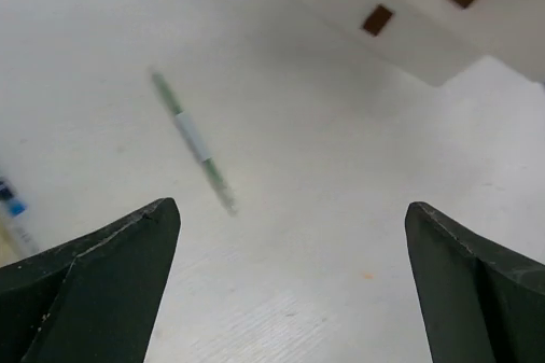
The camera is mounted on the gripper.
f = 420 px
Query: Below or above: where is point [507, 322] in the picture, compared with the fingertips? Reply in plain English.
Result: Point [507, 322] appears below the fingertips in the picture.
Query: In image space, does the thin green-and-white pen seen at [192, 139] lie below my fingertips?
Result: No.
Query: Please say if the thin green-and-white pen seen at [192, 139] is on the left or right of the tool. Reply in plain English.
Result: That's left.
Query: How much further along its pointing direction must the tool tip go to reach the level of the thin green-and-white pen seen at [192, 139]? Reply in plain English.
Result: 0.176 metres or so.
